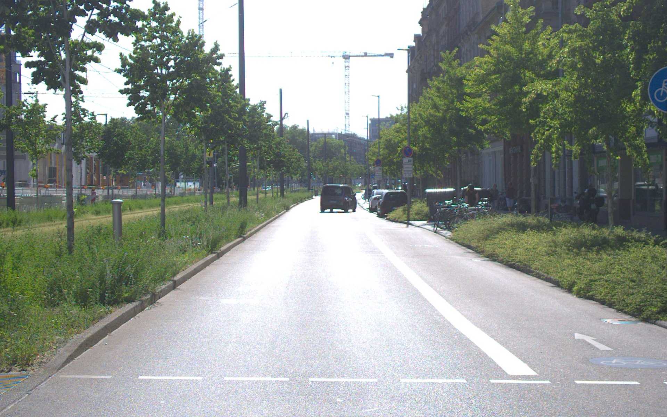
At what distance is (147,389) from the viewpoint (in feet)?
29.9

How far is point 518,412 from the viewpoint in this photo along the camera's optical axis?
325 inches

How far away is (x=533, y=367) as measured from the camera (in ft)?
34.7

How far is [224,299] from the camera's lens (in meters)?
16.4

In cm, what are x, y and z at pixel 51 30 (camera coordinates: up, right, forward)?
(231, -376, 1596)

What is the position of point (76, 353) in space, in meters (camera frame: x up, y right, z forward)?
(-1.30, -2.25, 10.50)

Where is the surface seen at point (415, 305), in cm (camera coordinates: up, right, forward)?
(-136, 113, 1599)

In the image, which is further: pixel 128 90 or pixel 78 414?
pixel 128 90

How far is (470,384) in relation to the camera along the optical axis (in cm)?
953

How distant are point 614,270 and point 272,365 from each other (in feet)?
30.4

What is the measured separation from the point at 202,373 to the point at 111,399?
143cm

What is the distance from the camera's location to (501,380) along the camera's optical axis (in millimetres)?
9801

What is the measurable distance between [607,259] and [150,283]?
7.97 m

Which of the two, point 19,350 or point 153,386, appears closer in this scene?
point 153,386

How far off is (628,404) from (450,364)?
226 cm

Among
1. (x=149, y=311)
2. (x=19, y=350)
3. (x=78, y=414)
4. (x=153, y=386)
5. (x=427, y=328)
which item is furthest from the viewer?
(x=149, y=311)

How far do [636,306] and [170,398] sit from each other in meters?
8.66

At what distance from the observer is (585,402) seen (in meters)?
8.85

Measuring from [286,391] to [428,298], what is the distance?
836 centimetres

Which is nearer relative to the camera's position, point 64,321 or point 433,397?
point 433,397

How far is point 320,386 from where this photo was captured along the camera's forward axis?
30.9ft

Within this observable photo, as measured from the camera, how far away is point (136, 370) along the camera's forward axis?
32.8 ft

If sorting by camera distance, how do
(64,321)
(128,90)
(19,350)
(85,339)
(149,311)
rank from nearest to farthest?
(19,350)
(85,339)
(64,321)
(149,311)
(128,90)
